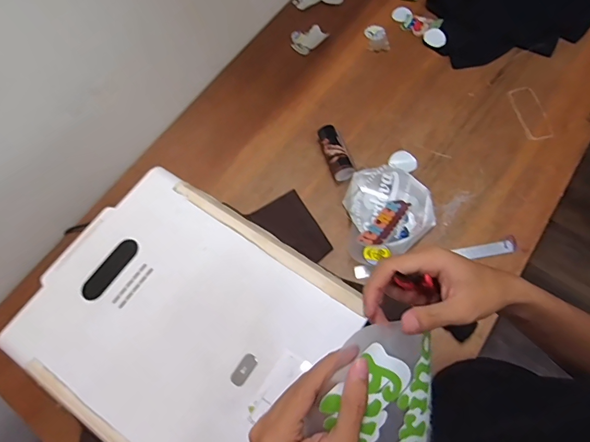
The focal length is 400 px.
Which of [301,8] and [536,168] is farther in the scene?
[301,8]

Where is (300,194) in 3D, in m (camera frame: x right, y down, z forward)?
(0.014, -0.061, 0.943)

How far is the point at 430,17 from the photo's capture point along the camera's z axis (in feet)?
3.557

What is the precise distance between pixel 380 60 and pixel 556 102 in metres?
0.510

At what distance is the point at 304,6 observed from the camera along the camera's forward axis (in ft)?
3.870

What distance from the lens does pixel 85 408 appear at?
0.655 meters

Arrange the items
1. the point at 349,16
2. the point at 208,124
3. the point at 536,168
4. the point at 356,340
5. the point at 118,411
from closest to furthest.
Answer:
the point at 356,340 → the point at 118,411 → the point at 536,168 → the point at 208,124 → the point at 349,16

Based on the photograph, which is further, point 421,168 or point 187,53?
point 187,53

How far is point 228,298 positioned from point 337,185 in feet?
1.285

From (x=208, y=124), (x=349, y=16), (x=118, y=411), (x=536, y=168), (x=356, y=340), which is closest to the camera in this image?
(x=356, y=340)

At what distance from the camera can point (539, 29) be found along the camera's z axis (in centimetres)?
104.0

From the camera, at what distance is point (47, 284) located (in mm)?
744

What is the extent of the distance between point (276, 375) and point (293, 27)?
94.4cm

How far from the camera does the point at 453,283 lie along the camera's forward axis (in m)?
0.326

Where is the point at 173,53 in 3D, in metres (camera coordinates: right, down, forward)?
(-0.301, -0.419, 1.038)

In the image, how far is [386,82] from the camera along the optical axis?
1010mm

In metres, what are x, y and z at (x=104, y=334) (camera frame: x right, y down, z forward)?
(-0.312, 0.188, 0.696)

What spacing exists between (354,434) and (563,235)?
168.7 cm

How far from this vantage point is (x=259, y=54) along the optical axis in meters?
1.120

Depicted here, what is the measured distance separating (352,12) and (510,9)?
0.426 meters

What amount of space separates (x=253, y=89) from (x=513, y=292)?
0.875 metres

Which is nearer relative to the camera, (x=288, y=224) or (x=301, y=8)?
(x=288, y=224)

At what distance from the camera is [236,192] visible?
0.954 meters
